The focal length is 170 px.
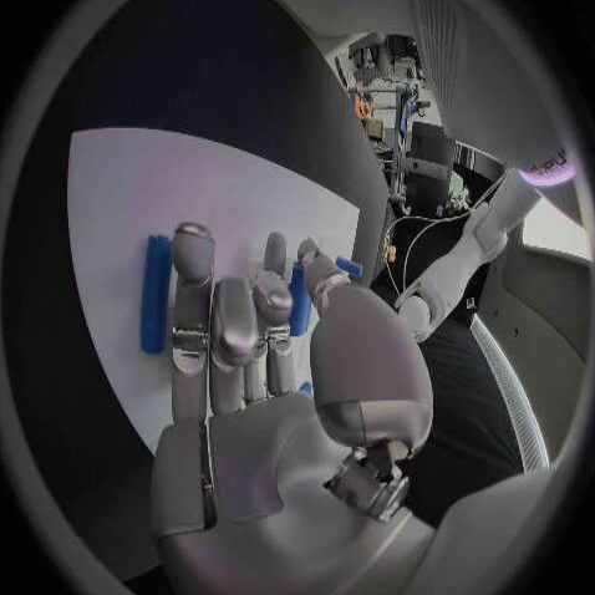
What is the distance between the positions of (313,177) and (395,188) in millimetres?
1116

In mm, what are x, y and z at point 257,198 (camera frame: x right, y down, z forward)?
(-30, -60, 117)

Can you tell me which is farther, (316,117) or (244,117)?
(316,117)

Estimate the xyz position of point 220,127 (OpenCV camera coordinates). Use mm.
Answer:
(-48, -87, 78)

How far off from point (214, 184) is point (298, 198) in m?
0.087

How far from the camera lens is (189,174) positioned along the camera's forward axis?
7.3 cm

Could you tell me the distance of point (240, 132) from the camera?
3.55 inches

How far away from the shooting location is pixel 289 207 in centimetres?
14.7

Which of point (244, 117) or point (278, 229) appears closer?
point (244, 117)

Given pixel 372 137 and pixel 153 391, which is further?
pixel 372 137

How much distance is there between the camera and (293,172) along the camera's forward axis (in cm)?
14.0

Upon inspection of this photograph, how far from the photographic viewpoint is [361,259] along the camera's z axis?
0.416m

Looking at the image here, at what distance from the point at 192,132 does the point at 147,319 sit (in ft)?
0.285

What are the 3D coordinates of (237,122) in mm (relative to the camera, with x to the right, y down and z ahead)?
(-41, -96, 86)

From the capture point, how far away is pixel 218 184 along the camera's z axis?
0.090 metres

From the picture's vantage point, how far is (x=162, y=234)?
6.8 centimetres

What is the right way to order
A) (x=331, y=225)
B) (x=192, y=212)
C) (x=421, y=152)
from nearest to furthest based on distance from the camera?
(x=192, y=212) → (x=331, y=225) → (x=421, y=152)

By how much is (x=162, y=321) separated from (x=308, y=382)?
29.7 centimetres

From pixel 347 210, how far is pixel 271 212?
0.582 ft

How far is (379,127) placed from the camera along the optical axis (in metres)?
0.875

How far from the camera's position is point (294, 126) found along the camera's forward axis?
0.411ft

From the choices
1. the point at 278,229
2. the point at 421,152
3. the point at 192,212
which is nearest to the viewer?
the point at 192,212

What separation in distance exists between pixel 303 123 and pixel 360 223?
24.4cm
